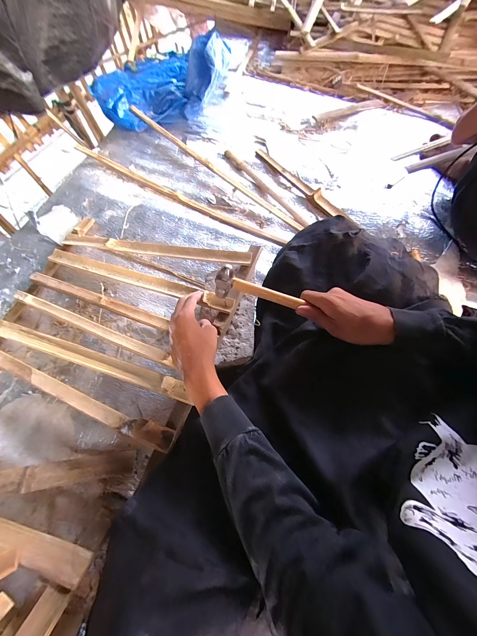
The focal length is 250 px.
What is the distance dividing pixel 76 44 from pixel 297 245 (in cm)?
130.9

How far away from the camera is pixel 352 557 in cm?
23.7

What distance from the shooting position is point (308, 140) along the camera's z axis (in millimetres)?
862

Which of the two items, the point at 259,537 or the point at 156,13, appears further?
the point at 156,13

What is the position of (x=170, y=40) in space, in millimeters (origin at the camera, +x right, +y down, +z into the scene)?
(-413, -1693, 1508)

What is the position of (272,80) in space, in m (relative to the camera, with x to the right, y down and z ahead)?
(0.142, -0.984, 1.024)

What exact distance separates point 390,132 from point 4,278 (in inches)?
50.30

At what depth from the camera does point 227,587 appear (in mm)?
257

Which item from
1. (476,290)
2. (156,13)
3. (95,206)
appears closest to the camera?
(476,290)

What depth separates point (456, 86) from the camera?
960 millimetres

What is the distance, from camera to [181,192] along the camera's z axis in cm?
76.7

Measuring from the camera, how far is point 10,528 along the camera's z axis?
38.1 centimetres

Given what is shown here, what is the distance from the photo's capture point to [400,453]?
308 mm

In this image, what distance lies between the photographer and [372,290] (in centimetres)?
42.3

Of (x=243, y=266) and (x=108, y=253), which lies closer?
(x=243, y=266)

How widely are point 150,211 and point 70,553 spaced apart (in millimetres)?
754

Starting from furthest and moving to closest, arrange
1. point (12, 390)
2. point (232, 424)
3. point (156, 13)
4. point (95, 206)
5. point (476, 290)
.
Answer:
point (156, 13), point (95, 206), point (476, 290), point (12, 390), point (232, 424)

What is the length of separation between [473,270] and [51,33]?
164.5 centimetres

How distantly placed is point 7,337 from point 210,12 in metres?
1.708

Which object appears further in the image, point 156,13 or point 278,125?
point 156,13

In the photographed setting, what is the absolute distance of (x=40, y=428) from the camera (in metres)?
0.487

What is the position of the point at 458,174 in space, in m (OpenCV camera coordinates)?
(0.654, -0.428, 0.737)

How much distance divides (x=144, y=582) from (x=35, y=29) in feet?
5.235
